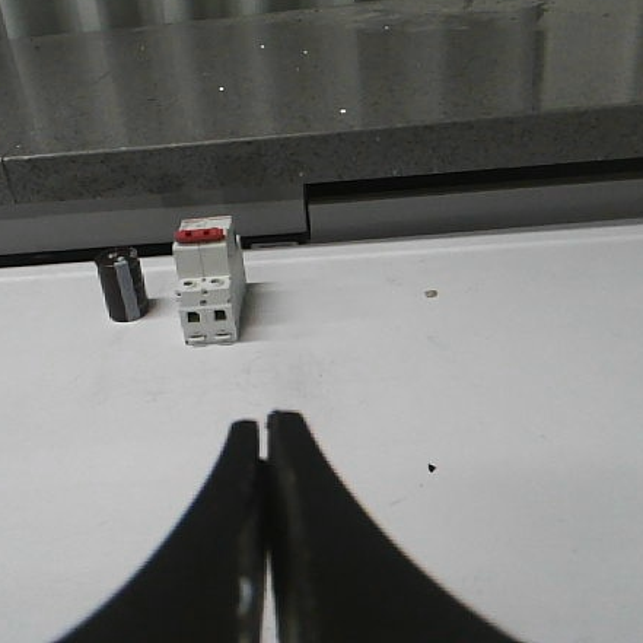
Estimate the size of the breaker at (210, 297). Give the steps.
Physical span ≈ 8.4 cm
Opposite edges: (205, 217), (214, 343)
Span in pixels = √((214 − 205)² + (343 − 217)²) = 126 px
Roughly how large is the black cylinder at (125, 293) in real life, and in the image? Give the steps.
Physical span ≈ 5.1 cm
Opposite edges: (114, 249), (132, 320)
Span in pixels = √((132 − 114)² + (320 − 249)²) = 73 px
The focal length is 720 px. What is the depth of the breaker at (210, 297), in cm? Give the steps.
Distance from the camera = focal length × physical span ÷ span in pixels = 720 × 8.4 ÷ 126 = 48.0 cm
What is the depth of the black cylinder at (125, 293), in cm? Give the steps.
Distance from the camera = focal length × physical span ÷ span in pixels = 720 × 5.1 ÷ 73 = 50.3 cm
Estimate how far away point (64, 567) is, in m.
0.324
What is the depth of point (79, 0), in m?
1.051
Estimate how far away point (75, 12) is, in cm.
107.1
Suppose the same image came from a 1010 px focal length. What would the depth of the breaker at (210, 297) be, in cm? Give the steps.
Distance from the camera = focal length × physical span ÷ span in pixels = 1010 × 8.4 ÷ 126 = 67.3 cm
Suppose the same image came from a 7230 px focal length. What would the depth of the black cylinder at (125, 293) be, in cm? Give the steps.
Distance from the camera = focal length × physical span ÷ span in pixels = 7230 × 5.1 ÷ 73 = 505.1 cm
